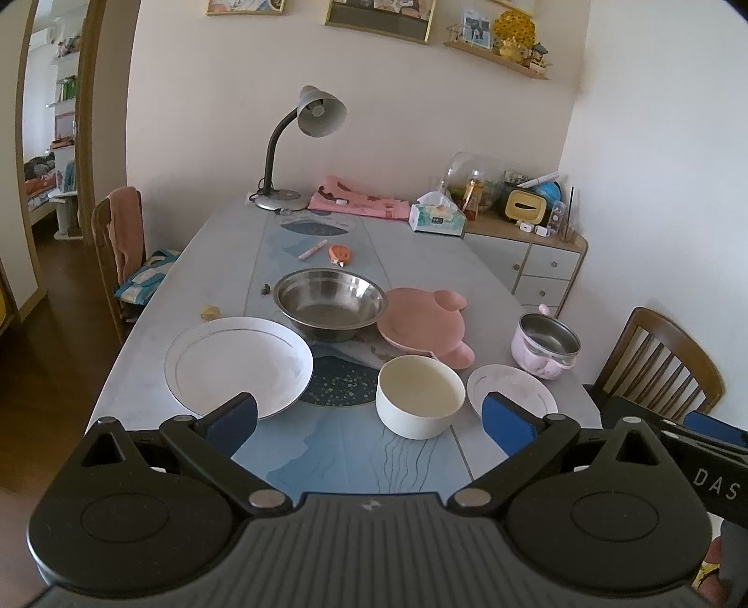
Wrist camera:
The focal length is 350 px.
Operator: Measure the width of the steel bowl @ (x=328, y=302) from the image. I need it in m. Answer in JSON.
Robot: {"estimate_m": 0.181}
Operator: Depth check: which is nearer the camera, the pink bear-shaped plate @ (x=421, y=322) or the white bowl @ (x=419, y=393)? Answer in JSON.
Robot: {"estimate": "white bowl"}
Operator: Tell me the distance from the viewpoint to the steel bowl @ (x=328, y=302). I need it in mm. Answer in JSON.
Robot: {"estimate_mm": 632}
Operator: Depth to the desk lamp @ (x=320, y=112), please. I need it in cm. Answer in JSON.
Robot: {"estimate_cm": 88.2}
